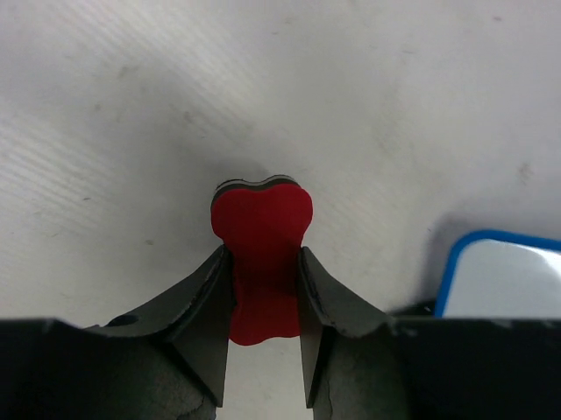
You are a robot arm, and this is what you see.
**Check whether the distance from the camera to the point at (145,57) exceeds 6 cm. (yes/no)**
yes

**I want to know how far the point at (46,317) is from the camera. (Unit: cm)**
about 17.1 cm

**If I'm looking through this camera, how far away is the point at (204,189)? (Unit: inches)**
about 6.7 in

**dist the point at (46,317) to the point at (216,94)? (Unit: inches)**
about 5.5 in

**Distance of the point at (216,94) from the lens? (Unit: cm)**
about 15.8 cm

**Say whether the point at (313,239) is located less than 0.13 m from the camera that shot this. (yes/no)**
no

